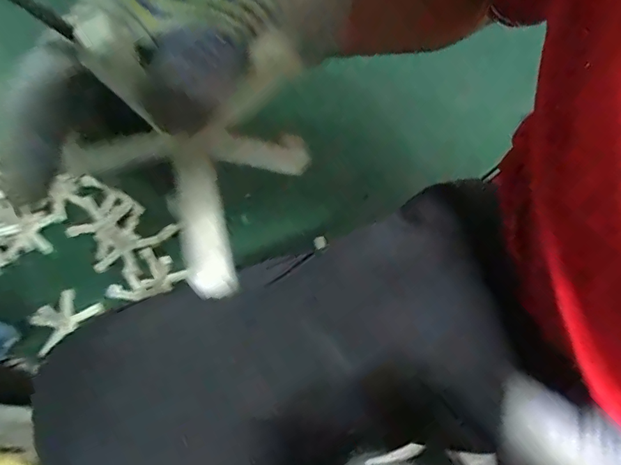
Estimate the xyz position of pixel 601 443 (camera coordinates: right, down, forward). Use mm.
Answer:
(99, 72, 169)

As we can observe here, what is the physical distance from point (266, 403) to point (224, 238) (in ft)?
0.555

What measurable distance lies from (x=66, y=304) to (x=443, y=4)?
710 mm

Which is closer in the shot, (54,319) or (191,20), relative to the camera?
(191,20)

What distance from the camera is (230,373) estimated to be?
1.002ft

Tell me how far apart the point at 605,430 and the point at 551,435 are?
0.018 m

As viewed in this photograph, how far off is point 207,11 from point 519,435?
20.0 centimetres

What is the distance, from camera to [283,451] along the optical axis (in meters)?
0.315

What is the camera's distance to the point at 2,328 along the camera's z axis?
1.939 feet

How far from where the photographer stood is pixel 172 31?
191 mm

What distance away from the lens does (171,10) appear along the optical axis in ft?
0.640

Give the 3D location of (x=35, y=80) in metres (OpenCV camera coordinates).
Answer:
(-0.502, -0.278, 0.907)

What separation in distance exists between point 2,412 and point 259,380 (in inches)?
11.39

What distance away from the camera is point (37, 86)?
92.3cm

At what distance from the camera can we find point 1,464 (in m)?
0.319

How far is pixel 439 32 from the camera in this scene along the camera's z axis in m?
0.385

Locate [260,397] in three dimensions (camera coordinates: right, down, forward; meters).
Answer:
(-0.032, 0.104, 0.314)

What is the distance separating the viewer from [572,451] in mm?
169

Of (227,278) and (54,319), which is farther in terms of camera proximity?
(54,319)
